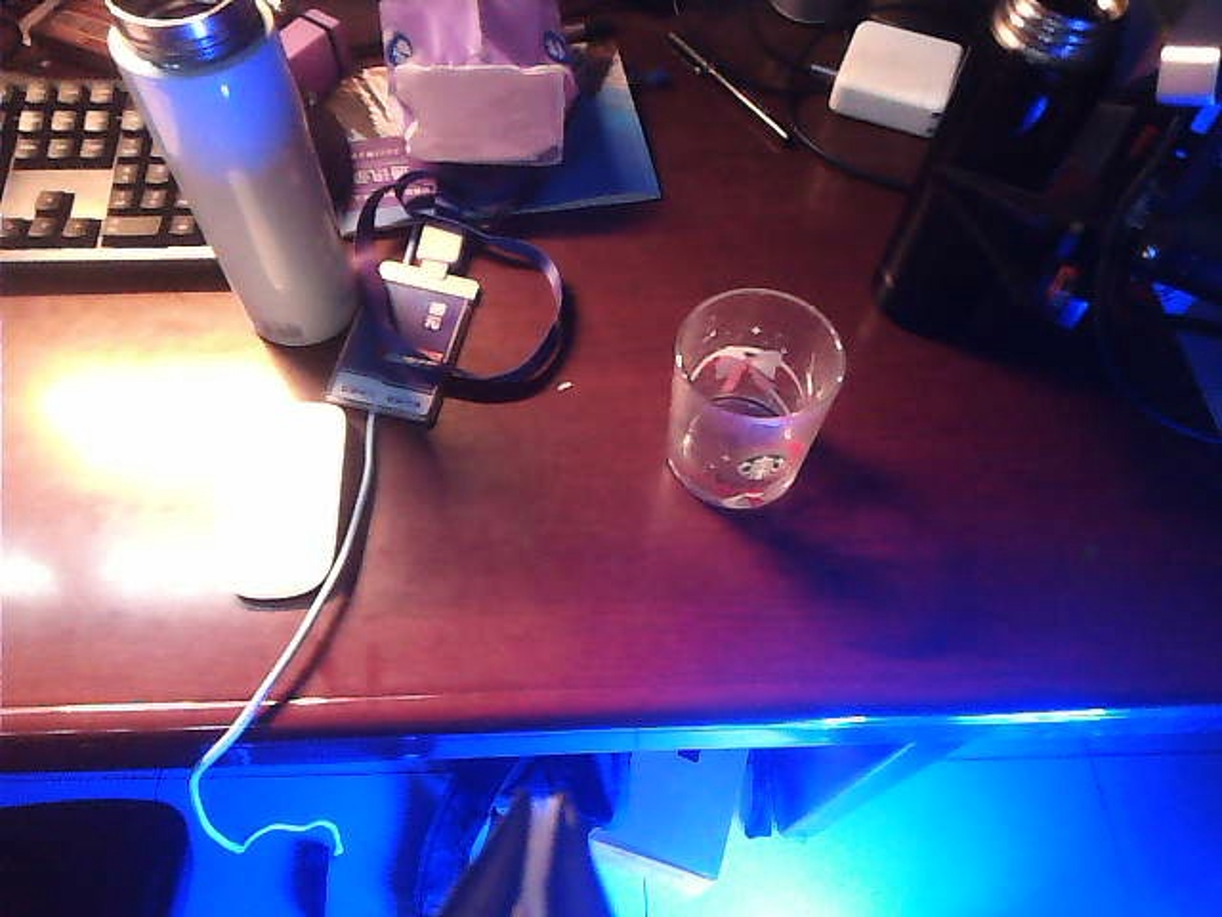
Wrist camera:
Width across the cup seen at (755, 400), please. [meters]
Approximately 0.075 m.
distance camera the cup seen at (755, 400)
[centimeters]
About 45.9 cm.
